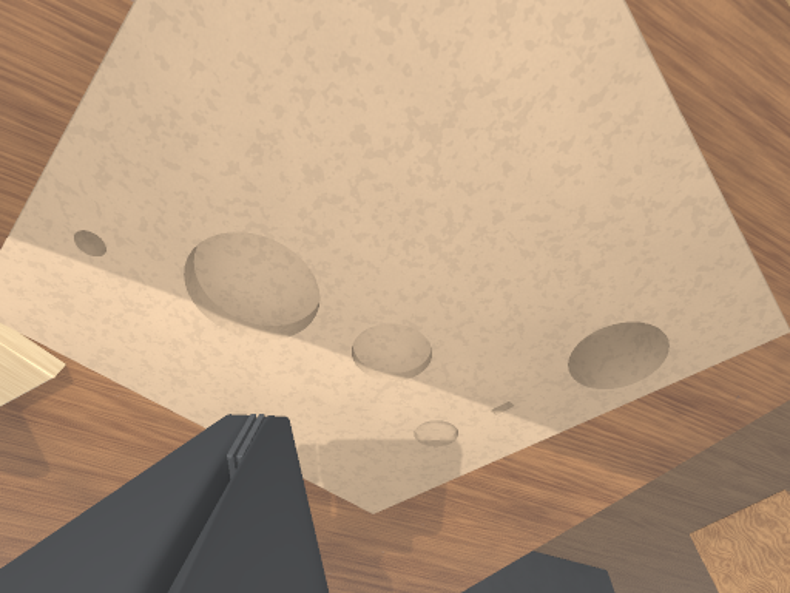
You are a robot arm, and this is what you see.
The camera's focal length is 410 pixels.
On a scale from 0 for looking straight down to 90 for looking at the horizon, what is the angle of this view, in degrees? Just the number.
37
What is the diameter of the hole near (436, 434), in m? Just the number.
0.02
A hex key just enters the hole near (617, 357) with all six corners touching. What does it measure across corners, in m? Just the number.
0.04
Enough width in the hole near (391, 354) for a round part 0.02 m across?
Yes.
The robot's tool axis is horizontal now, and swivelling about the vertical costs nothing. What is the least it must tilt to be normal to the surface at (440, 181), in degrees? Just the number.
90
